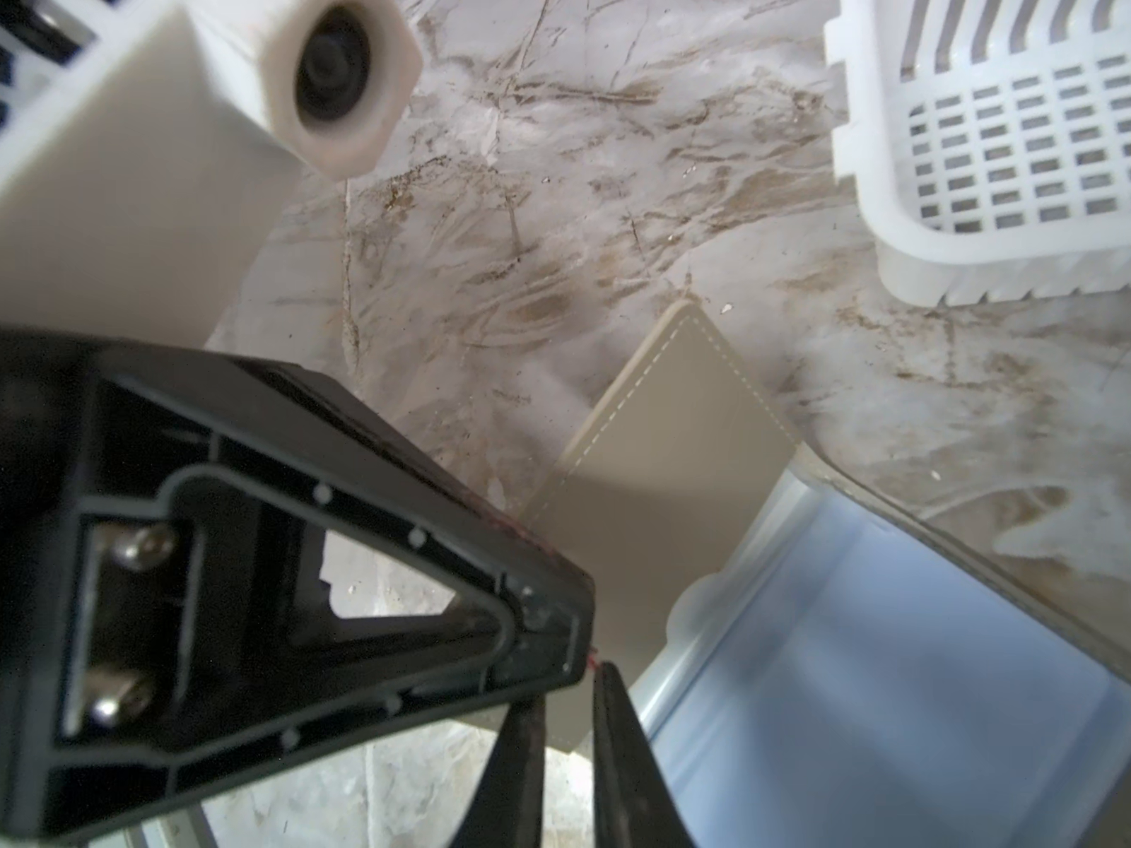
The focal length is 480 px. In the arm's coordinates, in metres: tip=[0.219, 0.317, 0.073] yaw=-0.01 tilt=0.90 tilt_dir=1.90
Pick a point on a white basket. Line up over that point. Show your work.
White basket: at (1049, 136)
Going straight down, the gripper lands at: (646, 667)
Offset right in the image ≈ 0.129 m
Offset up in the image ≈ 0.136 m
Image right, in the arm's axes = (cos(yaw), sin(yaw)) = (cos(-0.01), sin(-0.01)) = (1.000, -0.010)
Image up, in the arm's axes = (-sin(yaw), cos(yaw)) = (0.010, 1.000)
Move = offset right × image right + offset up × image up = 0.129 × (1.000, -0.010) + 0.136 × (0.010, 1.000) = (0.130, 0.135) m
Goal = tip + move = (0.219, 0.317) + (0.130, 0.135) = (0.349, 0.452) m
Distance to move = √(0.130² + 0.135²) = 0.187 m
Lined up already (within 0.02 m)? 0.187 ≥ 0.02, so no
